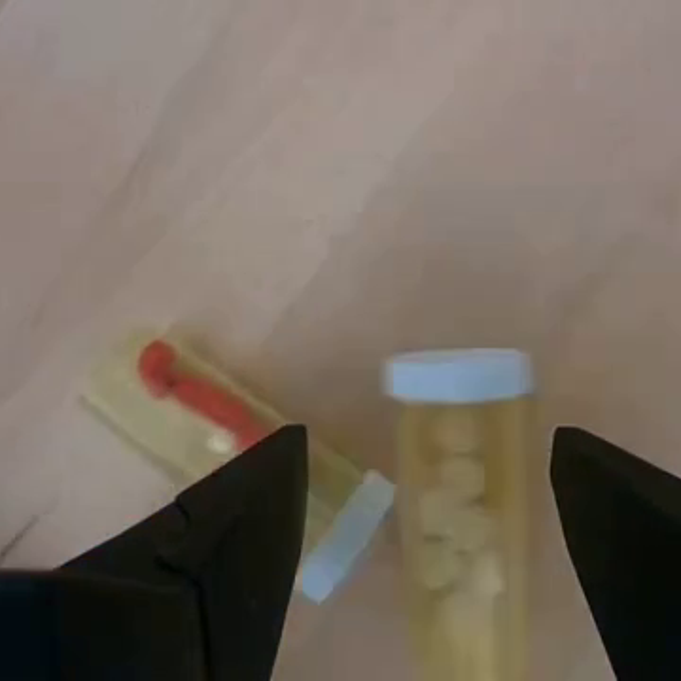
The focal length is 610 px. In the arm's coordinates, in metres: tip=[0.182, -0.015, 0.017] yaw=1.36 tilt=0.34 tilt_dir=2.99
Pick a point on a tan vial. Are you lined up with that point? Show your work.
Tan vial: at (462, 509)
Spot straight below the gripper: (415, 426)
Offset right in the image ≈ 0.010 m
Offset up in the image ≈ -0.019 m
Image right, in the arm's axes = (cos(yaw), sin(yaw)) = (cos(1.36), sin(1.36)) = (0.209, 0.978)
Image up, in the arm's axes = (-sin(yaw), cos(yaw)) = (-0.978, 0.209)
Move = offset right × image right + offset up × image up = 0.010 × (0.209, 0.978) + (-0.019) × (-0.978, 0.209) = (0.021, 0.006) m
Goal = tip + move = (0.182, -0.015) + (0.021, 0.006) = (0.203, -0.009) m
Distance to move = √(0.021² + 0.006²) = 0.022 m
Lined up (within 0.02 m)? 0.022 ≥ 0.02, so no
